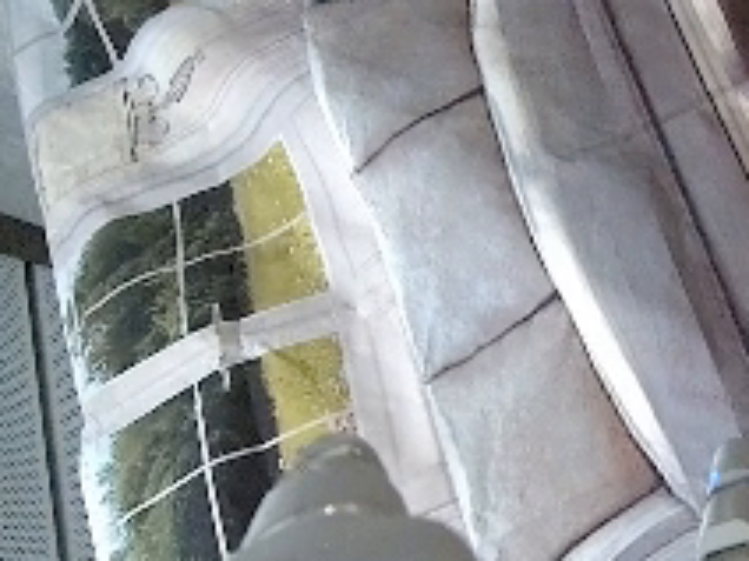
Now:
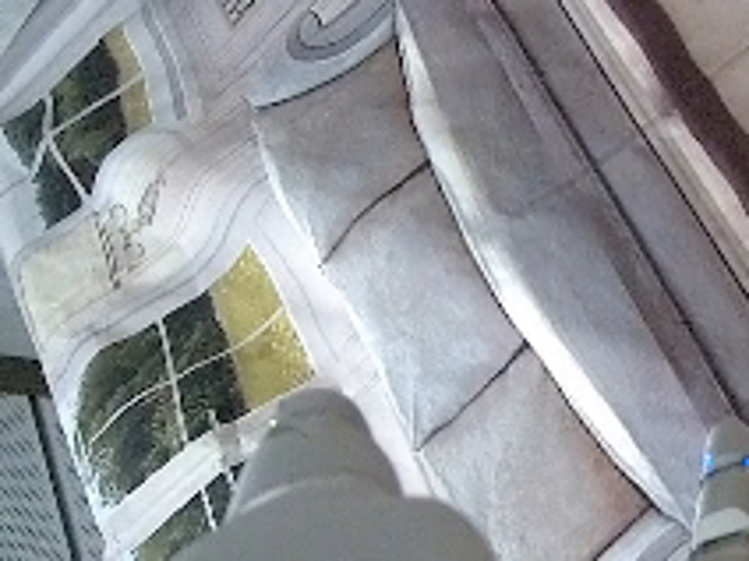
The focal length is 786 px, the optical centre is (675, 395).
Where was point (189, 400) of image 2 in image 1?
[193, 289]
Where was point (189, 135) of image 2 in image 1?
[233, 17]
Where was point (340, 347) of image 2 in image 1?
[360, 264]
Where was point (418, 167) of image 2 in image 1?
[470, 92]
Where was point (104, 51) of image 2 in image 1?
out of view
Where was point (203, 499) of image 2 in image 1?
[194, 394]
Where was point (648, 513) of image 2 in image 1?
[658, 492]
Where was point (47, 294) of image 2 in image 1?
[61, 155]
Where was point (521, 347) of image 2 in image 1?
[550, 297]
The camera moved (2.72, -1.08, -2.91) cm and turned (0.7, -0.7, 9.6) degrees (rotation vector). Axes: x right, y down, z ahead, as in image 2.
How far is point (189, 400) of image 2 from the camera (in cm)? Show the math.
In image 1: (193, 289)
Lens distortion: small, but non-square pixels can throw off triangulation
Estimated depth ≈ 74.7 cm
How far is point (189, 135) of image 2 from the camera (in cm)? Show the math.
In image 1: (233, 17)
Lens distortion: small, but non-square pixels can throw off triangulation
Estimated depth ≈ 82.0 cm
